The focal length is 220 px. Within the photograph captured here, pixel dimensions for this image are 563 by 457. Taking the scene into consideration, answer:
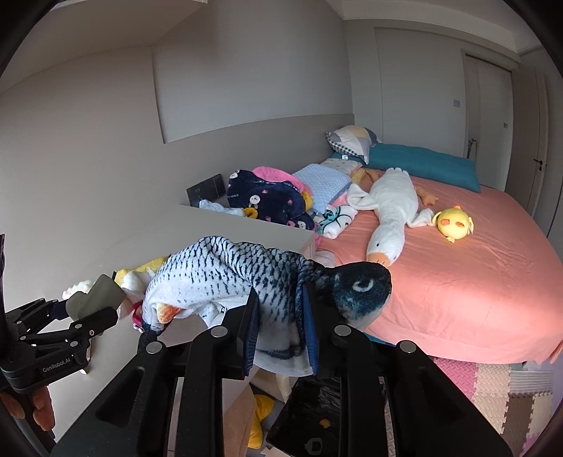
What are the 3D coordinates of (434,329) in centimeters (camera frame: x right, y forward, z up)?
(63.5, 67.2, -38.6)

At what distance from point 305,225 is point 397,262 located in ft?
1.248

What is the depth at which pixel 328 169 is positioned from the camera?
117.1 centimetres

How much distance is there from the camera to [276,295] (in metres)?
0.111

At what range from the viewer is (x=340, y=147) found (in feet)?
5.527

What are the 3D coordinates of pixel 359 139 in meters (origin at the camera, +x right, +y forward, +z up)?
(0.680, 1.661, 0.846)

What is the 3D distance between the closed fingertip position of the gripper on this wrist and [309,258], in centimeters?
33.0

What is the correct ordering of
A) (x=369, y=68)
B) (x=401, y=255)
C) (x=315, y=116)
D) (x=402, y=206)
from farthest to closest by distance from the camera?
(x=369, y=68), (x=315, y=116), (x=402, y=206), (x=401, y=255)

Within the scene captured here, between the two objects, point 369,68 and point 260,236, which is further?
point 369,68

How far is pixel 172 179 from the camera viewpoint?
0.636 meters

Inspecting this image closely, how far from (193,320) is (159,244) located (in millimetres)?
274

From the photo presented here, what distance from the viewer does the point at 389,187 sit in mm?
969

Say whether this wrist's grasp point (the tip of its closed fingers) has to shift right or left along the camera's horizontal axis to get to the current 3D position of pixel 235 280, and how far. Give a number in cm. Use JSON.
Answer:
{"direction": "left", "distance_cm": 2.7}

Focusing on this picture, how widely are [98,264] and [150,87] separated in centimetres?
53.9

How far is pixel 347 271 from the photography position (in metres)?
0.121

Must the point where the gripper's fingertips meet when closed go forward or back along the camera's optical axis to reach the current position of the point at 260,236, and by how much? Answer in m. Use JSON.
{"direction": "forward", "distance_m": 0.326}

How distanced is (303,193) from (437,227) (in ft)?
2.376

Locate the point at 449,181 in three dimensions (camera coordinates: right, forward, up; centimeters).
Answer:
(139.7, 135.1, 46.1)

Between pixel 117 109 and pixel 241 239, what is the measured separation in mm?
524

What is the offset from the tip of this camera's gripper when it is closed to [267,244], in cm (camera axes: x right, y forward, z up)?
(-2.8, 29.7, 2.1)

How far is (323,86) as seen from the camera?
1.510 meters

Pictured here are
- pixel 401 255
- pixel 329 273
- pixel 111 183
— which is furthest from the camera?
pixel 401 255

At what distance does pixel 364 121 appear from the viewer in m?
2.384

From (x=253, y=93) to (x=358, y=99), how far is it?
2.085m

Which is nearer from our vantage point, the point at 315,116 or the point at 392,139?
the point at 315,116

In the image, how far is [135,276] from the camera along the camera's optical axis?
0.960 feet

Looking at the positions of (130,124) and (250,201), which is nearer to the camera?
(130,124)
